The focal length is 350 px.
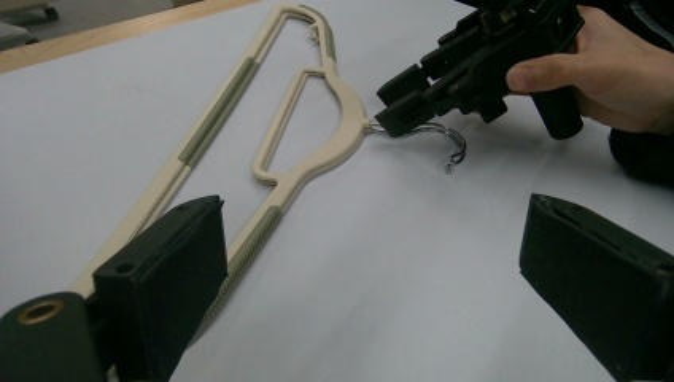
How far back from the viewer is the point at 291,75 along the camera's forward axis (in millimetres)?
335

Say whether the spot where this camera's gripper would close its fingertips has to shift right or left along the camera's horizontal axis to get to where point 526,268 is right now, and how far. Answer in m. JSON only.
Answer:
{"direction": "right", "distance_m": 0.041}

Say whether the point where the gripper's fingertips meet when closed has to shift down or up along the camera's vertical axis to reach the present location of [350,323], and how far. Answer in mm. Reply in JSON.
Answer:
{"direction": "down", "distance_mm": 61}

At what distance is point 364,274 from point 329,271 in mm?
20

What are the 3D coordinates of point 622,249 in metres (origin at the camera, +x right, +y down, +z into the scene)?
(0.055, 0.011, 0.066)

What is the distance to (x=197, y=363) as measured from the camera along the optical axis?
159 mm

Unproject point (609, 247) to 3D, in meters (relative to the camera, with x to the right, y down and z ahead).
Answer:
(0.054, 0.011, 0.068)

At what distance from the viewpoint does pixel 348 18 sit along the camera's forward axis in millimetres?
435

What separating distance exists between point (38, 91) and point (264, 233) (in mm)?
251

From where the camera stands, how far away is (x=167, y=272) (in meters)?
0.067

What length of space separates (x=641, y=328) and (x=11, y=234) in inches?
10.94

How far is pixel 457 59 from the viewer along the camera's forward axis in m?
0.263

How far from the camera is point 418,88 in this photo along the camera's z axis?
279 millimetres

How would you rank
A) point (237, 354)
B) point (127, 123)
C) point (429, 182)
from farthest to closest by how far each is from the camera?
point (127, 123)
point (429, 182)
point (237, 354)

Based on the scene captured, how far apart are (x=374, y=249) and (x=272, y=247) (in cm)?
6.1

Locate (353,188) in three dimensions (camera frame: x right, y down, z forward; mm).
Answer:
(11, -2, 241)

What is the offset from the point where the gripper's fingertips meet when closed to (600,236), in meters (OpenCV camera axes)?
(0.044, 0.002, -0.043)

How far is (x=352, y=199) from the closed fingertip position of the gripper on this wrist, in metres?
0.120

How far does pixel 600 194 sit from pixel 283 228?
23.0cm

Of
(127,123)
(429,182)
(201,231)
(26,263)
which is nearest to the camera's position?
(201,231)

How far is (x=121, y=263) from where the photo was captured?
0.062 metres

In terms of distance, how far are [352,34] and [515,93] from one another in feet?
0.780

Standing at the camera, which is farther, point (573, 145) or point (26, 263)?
point (573, 145)

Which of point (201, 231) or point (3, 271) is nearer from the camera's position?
point (201, 231)

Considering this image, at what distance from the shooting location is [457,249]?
8.32 inches

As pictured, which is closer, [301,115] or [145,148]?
[145,148]

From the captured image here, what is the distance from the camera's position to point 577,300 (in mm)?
76
